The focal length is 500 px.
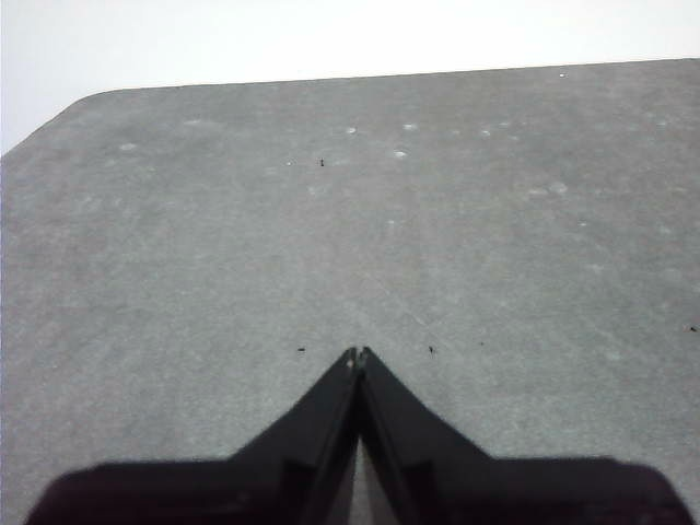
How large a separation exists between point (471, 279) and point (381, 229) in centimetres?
8.8

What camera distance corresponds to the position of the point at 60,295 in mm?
335

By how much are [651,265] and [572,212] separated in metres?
0.075

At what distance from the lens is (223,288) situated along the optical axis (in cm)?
33.3

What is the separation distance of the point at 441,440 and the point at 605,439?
0.183m

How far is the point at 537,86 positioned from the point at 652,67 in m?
0.180

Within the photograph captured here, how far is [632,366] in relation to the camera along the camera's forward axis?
0.263 meters

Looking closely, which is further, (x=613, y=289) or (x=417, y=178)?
(x=417, y=178)

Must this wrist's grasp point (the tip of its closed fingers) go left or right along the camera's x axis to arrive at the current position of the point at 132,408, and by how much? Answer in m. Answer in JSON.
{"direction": "left", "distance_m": 0.116}

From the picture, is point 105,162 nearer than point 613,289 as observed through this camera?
No

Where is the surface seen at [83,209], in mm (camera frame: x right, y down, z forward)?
(-237, -47, 431)

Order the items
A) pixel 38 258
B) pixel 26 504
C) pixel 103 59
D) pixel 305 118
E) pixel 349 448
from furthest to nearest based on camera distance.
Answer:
pixel 103 59 → pixel 305 118 → pixel 38 258 → pixel 26 504 → pixel 349 448

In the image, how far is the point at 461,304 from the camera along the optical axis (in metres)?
0.308

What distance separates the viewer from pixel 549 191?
41.7cm

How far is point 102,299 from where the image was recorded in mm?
330

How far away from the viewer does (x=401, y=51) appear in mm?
690

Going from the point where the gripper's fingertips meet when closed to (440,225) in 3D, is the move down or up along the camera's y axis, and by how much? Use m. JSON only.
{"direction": "up", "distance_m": 0.056}

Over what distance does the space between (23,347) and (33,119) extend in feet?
1.879

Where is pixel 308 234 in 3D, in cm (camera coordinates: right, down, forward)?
(-3.8, -2.2, 38.0)

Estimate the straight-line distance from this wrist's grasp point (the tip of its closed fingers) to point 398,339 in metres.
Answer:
0.157

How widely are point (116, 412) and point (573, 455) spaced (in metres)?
0.222

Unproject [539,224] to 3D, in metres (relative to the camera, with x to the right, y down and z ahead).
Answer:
(0.137, -0.029, 0.377)

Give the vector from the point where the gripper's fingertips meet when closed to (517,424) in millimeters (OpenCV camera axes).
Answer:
(76, 50, 104)

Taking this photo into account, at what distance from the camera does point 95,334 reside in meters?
0.303

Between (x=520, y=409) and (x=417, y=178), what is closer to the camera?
(x=520, y=409)

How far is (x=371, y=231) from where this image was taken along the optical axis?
0.380 meters

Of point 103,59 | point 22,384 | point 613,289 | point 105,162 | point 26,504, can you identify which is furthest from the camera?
point 103,59
